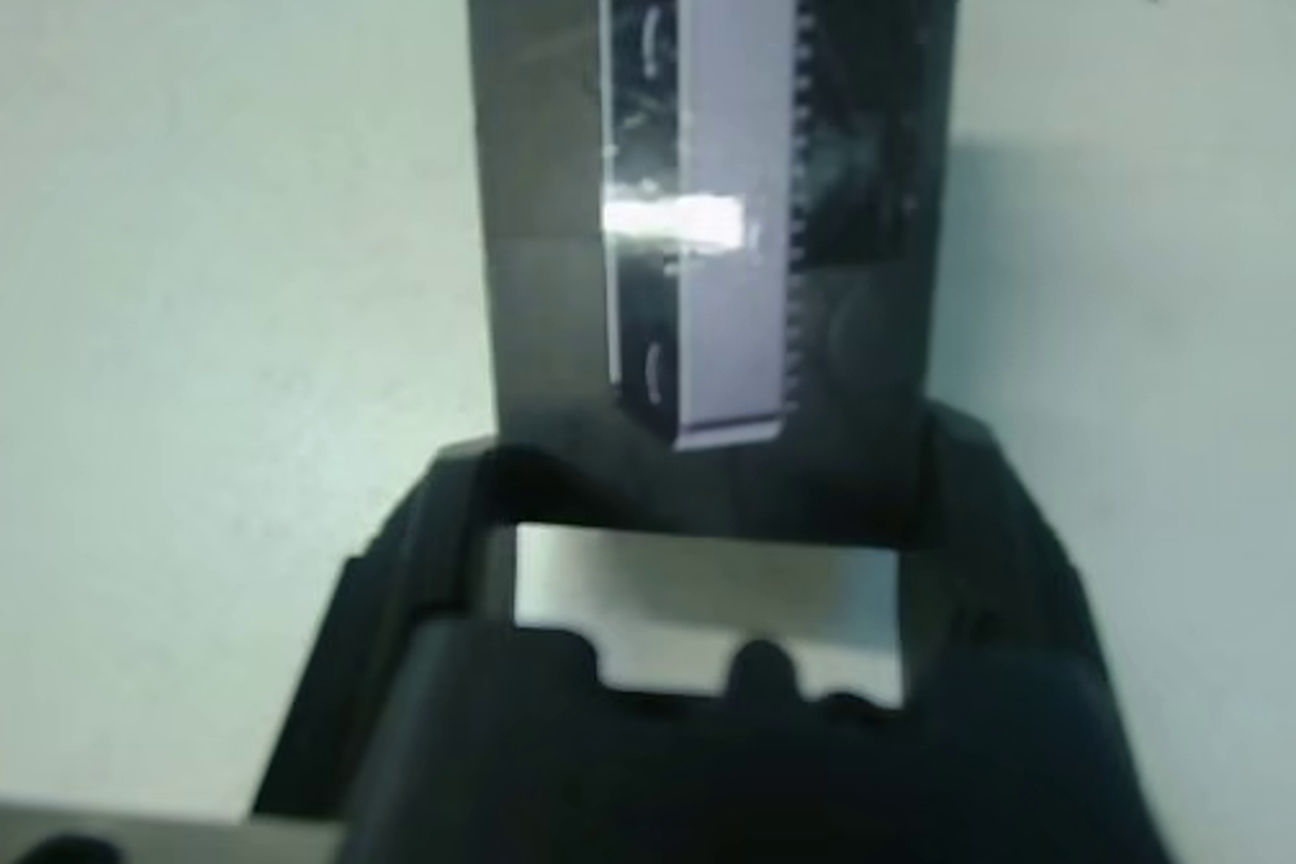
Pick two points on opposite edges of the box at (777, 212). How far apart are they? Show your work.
True size ≈ 5.3 cm
Edges: (484, 212), (939, 212)
Size in the image = 939 − 484 = 455 px
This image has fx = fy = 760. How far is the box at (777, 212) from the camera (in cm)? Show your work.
Depth = focal length × true size ÷ size in the image = 760 × 5.3 ÷ 455 = 8.9 cm
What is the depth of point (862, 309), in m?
0.09
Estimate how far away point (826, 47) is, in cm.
8.1
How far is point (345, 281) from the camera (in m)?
0.15
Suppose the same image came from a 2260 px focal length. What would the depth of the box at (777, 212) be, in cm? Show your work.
Depth = focal length × true size ÷ size in the image = 2260 × 5.3 ÷ 455 = 26.3 cm
